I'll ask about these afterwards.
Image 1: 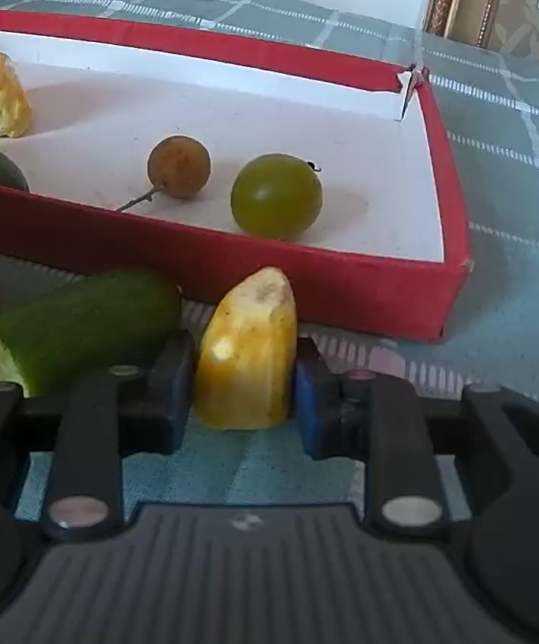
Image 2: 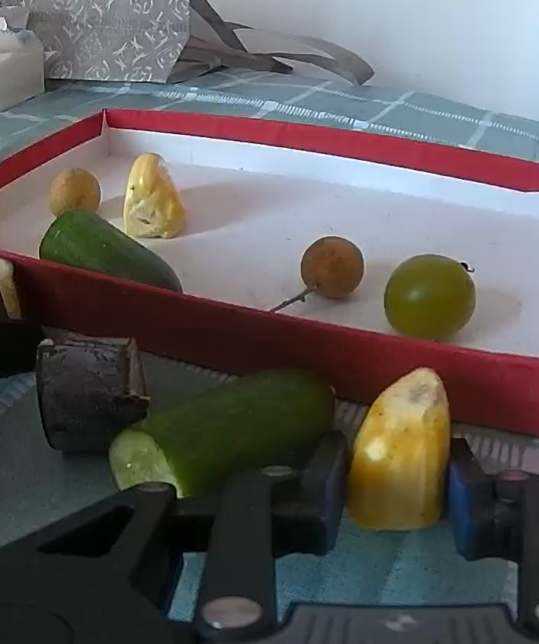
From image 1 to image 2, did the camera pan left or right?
Left
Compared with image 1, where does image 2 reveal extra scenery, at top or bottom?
Top
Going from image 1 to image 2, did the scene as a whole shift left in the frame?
No
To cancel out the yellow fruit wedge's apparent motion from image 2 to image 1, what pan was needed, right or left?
Left
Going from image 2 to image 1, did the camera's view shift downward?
Yes
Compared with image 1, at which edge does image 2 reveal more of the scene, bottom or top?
Top
